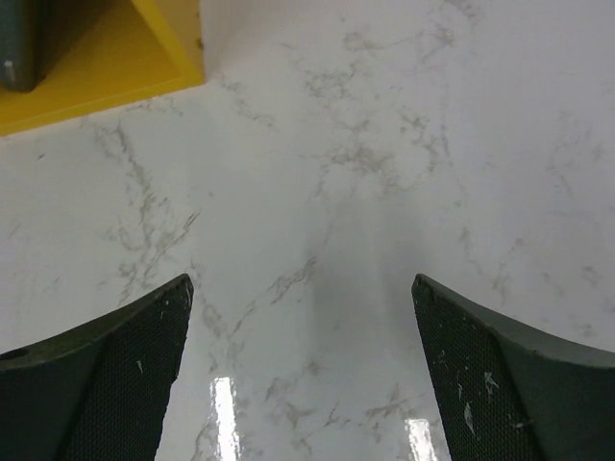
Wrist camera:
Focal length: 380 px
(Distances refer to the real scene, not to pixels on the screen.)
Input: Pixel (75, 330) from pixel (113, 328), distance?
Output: 1.0 centimetres
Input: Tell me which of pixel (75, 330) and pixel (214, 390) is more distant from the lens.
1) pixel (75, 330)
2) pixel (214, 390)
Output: 2
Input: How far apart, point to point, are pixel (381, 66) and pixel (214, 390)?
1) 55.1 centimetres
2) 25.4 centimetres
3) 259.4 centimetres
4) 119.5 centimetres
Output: 2
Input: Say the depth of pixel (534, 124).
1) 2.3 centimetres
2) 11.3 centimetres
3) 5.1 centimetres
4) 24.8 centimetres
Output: 4
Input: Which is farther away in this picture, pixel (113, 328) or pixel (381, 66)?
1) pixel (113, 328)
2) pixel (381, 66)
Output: 2
